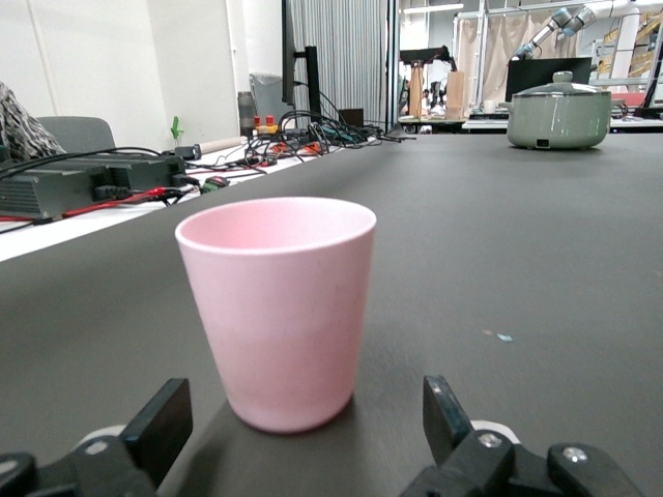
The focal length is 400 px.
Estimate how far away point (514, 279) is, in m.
0.30
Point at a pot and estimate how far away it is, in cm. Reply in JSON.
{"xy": [557, 114], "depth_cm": 99.4}
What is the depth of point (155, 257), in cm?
36.7
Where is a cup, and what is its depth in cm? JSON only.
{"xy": [277, 266], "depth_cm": 12.5}
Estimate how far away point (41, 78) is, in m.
2.03
